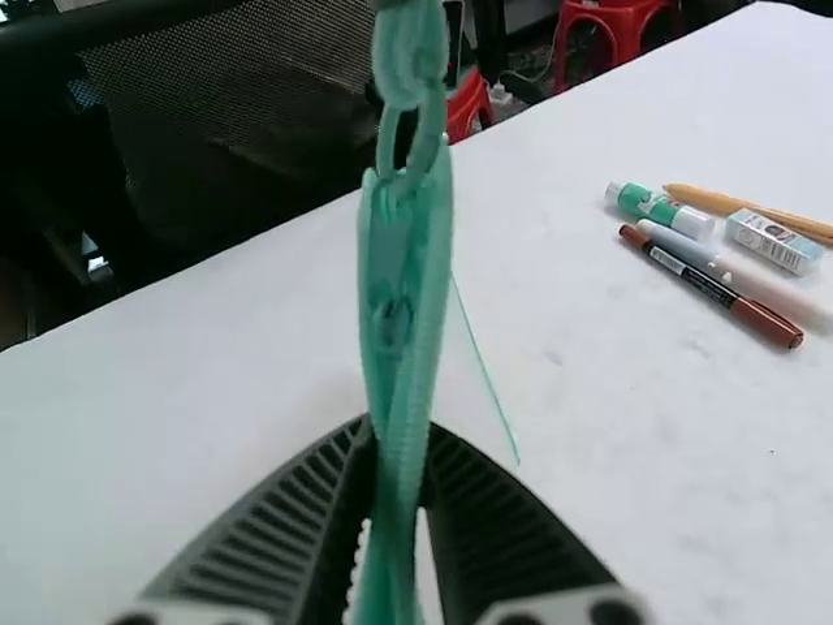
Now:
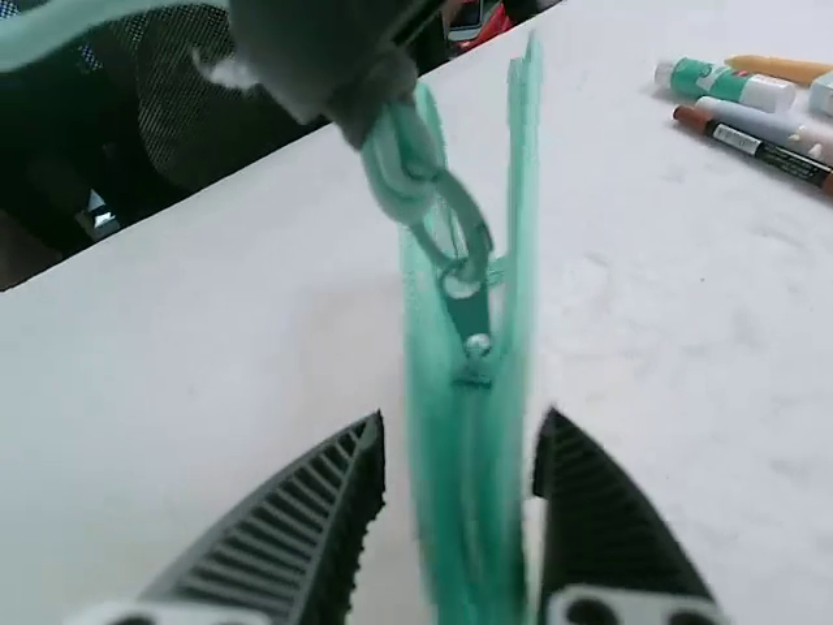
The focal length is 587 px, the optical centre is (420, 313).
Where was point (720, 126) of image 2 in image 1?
[655, 248]
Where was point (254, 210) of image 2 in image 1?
[250, 280]
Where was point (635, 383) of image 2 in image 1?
[580, 470]
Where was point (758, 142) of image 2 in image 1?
[683, 266]
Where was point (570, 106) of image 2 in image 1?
[534, 212]
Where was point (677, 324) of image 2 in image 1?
[614, 421]
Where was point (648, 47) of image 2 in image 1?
[600, 164]
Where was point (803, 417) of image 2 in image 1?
[706, 507]
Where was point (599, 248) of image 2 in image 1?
[554, 347]
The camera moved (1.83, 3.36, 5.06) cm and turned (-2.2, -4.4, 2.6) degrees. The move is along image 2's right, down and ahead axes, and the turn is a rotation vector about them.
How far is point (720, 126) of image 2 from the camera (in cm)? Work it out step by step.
In image 1: (655, 248)
Lens distortion: small
Without the rotation = (655, 248) rotated by (2.2, 4.4, -2.6) degrees = (707, 210)
Disparity in y = 210 - 126 = 84 px
Pixels from centre = 210 - 313 = -103 px
Depth = (focal length * move down - pixels from centre * move ahead) / disparity = (587 * 3.36 - (-103) * 5.06) / 84 = (1972.32 - (-521.18)) / 84 = 2493.5 / 84 = 29.7 cm
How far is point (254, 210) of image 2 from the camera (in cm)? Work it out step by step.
In image 1: (250, 280)
Lens distortion: small
Without the rotation = (250, 280) rotated by (2.2, 4.4, -2.6) degrees = (296, 265)
Disparity in y = 265 - 210 = 55 px
Pixels from centre = 265 - 313 = -48 px
Depth = (focal length * move down - pixels from centre * move ahead) / disparity = (587 * 3.36 - (-48) * 5.06) / 55 = (1972.32 - (-242.88)) / 55 = 2215.2 / 55 = 40.3 cm
